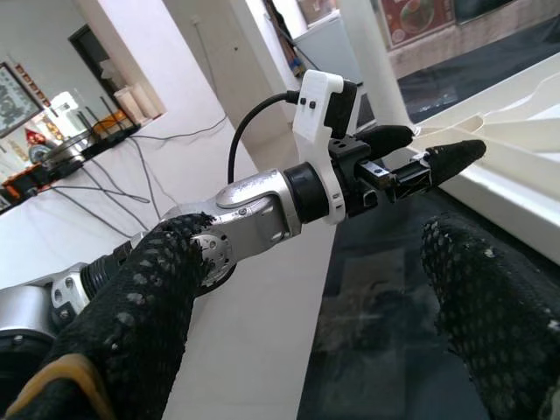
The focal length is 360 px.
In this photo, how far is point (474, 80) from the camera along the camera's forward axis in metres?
0.552

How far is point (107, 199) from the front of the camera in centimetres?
131.0

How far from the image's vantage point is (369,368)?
0.225m

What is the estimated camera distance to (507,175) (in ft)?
0.973

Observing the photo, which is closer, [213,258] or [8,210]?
[213,258]

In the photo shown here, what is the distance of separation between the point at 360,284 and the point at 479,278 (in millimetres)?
225

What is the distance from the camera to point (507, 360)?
6.5 cm

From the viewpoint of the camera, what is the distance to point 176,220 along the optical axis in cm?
9.7

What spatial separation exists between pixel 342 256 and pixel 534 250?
0.149m

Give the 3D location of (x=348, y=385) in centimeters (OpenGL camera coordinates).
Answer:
(4.3, -11.3, -22.1)

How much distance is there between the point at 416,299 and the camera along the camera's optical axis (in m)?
0.254

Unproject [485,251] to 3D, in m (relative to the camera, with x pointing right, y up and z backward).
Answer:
(0.044, -0.010, -0.075)

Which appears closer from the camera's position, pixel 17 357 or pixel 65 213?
pixel 17 357

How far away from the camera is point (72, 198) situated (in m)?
1.202

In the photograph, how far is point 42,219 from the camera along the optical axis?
1.110 m

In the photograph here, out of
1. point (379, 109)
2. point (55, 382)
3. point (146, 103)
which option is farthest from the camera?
point (146, 103)

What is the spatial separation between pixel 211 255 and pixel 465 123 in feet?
1.018

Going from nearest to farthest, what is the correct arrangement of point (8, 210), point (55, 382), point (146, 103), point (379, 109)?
1. point (55, 382)
2. point (379, 109)
3. point (8, 210)
4. point (146, 103)

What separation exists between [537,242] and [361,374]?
15.0cm

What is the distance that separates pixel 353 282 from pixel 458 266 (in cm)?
22.5

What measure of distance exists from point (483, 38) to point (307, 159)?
922 mm

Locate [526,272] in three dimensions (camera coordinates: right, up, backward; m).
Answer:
(0.047, -0.013, -0.068)

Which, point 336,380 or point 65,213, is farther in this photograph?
point 65,213
